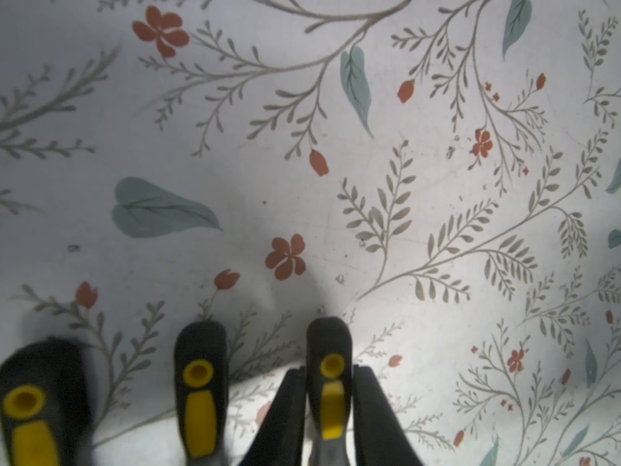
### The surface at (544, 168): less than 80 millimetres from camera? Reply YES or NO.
NO

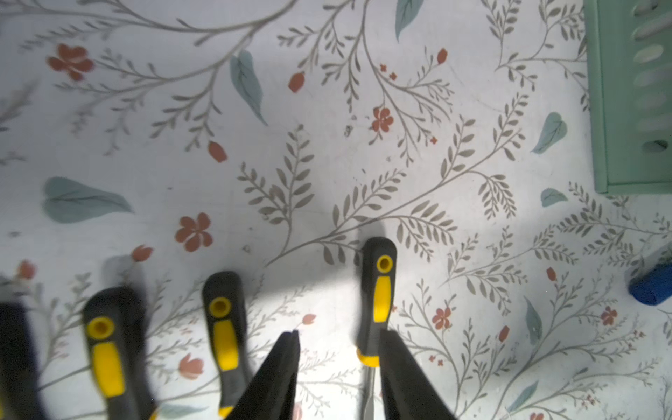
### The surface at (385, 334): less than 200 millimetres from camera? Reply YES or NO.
YES

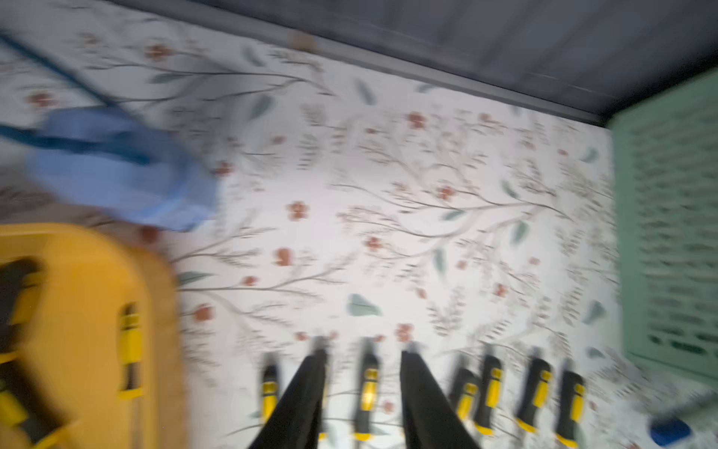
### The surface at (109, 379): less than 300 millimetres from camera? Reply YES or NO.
YES

